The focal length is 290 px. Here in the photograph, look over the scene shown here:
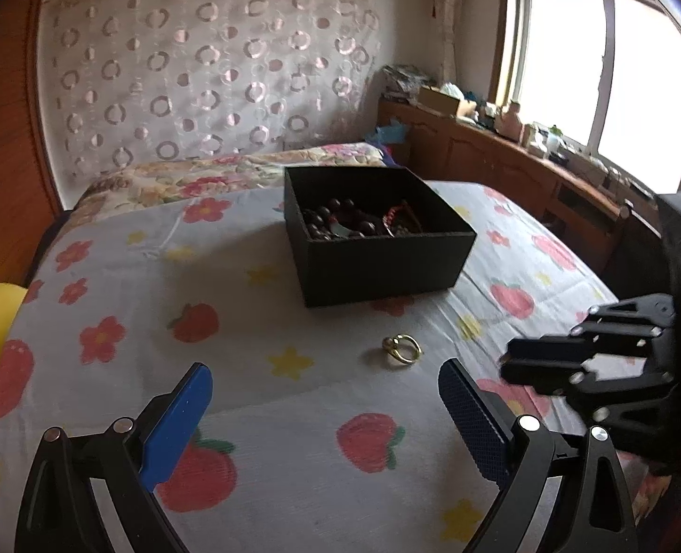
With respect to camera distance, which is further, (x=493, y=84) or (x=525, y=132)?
(x=493, y=84)

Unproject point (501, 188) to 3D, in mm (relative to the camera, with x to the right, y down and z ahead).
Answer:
(833, -456, 1275)

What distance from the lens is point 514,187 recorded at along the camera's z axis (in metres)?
1.208

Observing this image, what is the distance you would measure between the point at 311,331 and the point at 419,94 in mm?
1984

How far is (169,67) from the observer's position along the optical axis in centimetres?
120.4

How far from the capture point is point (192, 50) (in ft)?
3.951

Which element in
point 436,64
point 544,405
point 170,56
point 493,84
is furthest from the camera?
point 436,64

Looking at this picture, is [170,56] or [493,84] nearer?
[170,56]

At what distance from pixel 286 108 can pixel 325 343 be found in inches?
79.47

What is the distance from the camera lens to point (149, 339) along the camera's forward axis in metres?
0.162

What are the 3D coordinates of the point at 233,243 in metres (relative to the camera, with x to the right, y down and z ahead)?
(-0.097, -0.031, 0.250)

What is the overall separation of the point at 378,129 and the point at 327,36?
0.792m

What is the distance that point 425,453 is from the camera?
0.424 ft

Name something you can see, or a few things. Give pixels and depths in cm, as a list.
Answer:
- flowered sheet (242, 321): 18.6 cm

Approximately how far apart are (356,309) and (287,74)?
6.528 feet

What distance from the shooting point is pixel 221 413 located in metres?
0.135

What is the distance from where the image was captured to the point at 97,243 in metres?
0.234

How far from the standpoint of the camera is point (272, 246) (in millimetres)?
251
